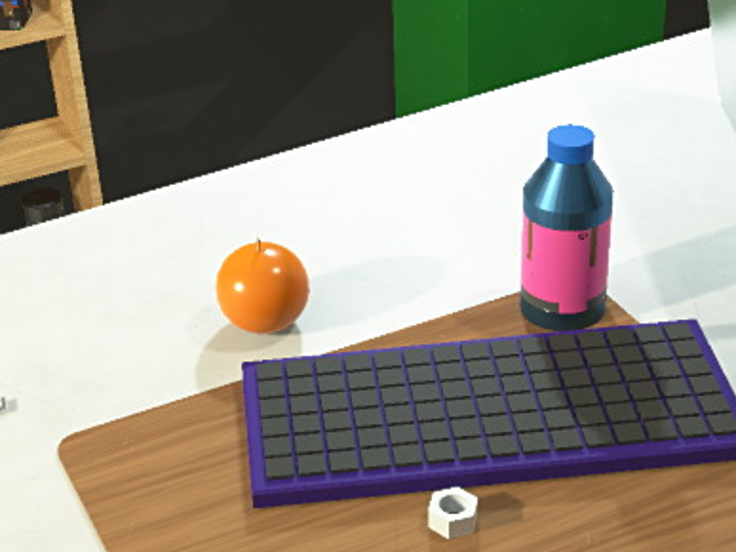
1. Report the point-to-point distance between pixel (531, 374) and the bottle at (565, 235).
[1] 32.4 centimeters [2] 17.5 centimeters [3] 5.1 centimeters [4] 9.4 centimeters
[4]
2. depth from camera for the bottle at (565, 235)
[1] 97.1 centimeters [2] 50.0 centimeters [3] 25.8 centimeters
[1]
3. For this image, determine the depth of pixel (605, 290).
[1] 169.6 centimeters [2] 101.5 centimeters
[2]
